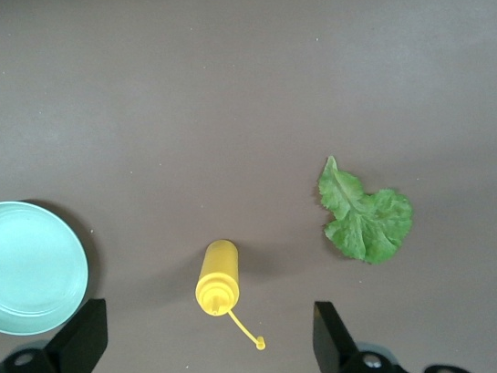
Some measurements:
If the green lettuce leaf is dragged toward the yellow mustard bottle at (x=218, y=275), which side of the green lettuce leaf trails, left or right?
Right

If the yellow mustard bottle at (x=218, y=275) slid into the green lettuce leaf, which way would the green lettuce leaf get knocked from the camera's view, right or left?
Right

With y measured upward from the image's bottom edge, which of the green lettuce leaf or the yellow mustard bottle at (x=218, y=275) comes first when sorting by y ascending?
The yellow mustard bottle

